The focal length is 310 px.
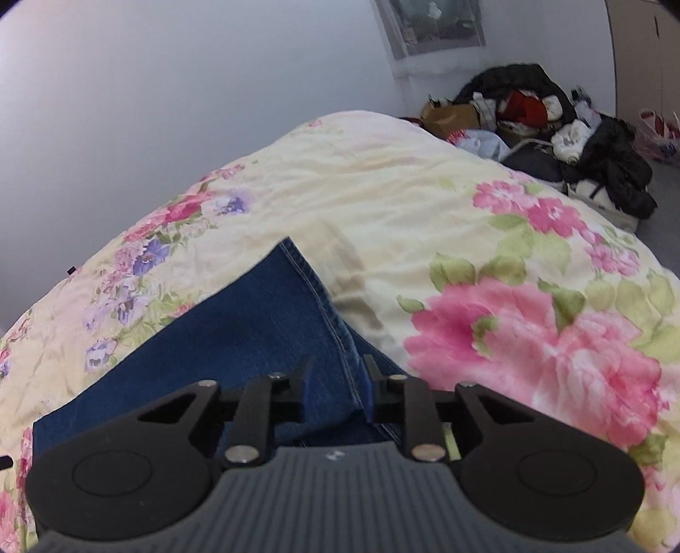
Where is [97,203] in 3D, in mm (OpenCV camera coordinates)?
(-1461, -505, 1509)

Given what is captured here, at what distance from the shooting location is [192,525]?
0.035 metres

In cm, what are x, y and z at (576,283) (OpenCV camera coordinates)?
(19.5, -0.2, 20.6)

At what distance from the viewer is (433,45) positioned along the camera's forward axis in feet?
5.141

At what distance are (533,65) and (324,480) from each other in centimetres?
237.6

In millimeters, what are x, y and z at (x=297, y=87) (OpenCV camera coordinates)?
(-215, -1107, 1530)

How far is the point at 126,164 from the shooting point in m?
1.453

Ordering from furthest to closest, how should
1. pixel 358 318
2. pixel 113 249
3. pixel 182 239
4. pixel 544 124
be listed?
pixel 544 124
pixel 113 249
pixel 182 239
pixel 358 318

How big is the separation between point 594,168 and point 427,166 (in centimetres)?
115.0

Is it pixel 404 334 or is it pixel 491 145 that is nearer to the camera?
pixel 404 334

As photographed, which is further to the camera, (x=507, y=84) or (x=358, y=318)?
(x=507, y=84)

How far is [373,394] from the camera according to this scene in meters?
0.094

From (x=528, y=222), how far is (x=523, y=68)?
2009mm

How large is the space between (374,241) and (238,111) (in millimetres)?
1601

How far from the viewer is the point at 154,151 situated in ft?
4.850

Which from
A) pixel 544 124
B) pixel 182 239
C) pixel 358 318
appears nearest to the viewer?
pixel 358 318

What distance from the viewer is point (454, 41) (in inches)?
61.58

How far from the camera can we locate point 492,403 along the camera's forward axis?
0.250 ft

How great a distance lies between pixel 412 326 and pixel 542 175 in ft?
4.488

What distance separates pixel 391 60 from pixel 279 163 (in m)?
1.587

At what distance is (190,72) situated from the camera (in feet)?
4.256

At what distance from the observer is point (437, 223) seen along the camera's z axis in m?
0.314
